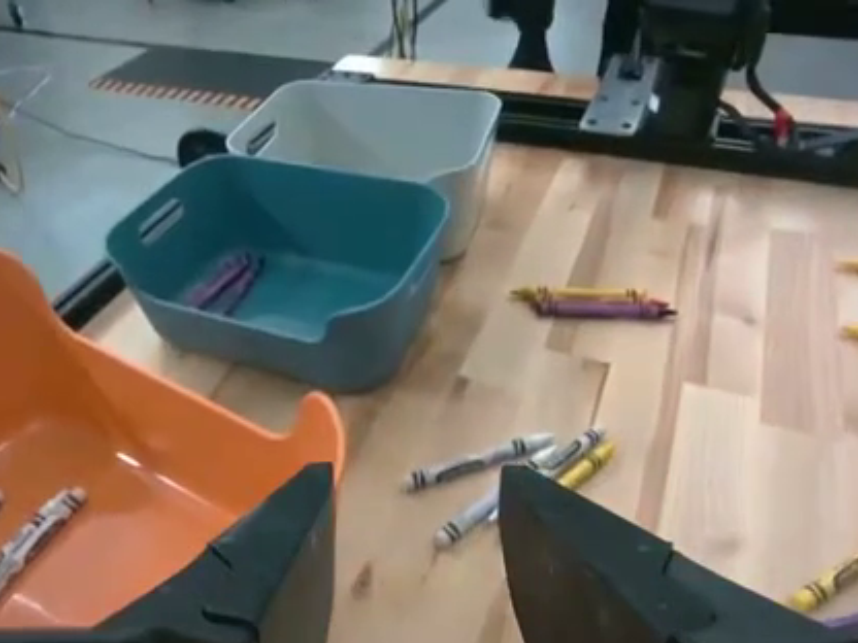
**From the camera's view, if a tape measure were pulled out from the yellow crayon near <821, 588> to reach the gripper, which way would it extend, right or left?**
Left

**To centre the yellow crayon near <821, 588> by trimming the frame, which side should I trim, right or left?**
Left

